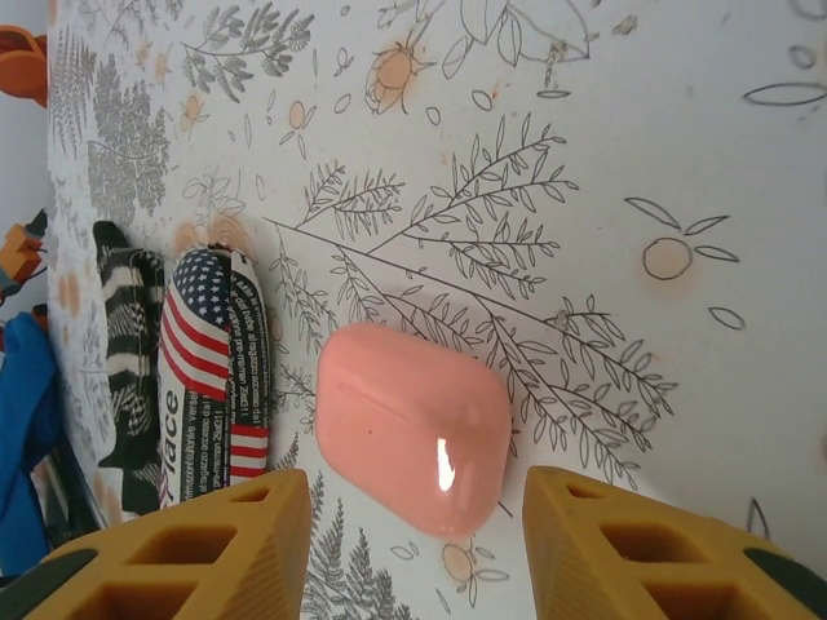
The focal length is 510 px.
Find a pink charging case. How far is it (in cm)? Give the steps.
Location: (411, 413)
Edges: (382, 503), (437, 347)
Apparent size = √((437 - 382)² + (503 - 347)²) = 165 px
Actual size ≈ 4.0 cm
Distance from the camera = focal length · actual size / apparent size = 510 · 4.0 / 165 = 12.4 cm
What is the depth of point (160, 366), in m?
0.192
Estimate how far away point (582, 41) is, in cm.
10.3
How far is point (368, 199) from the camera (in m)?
0.152
